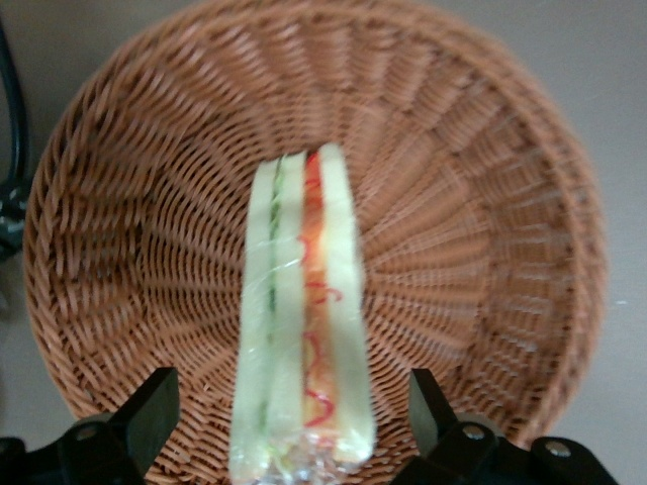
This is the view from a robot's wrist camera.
Depth of point (595, 72) from the viewer? I need it in mm. Digits only.
Answer:
223
How long would a straight line from point (342, 21) to point (101, 104) be? I need it in mm. Digits only.
Answer:
117
Compared with point (342, 21), is point (489, 239) closer to the camera? Answer yes or no.
Answer:
No
Which lies at a shorter distance from the camera: point (322, 95) or point (101, 104)?
Answer:
point (101, 104)
Depth reading at point (459, 285)? I need it in mm. Digits only.
Answer:
236
If you stretched a string from point (459, 285) straight to point (489, 239), how long would it be? I need it in mm. Digits only.
Answer:
32
What is the depth value of point (525, 230)? I need it in mm. Digits only.
Answer:
207
What is the direct line distance between point (525, 230) and point (595, 72)? I need it in mm. Digits only.
Answer:
105
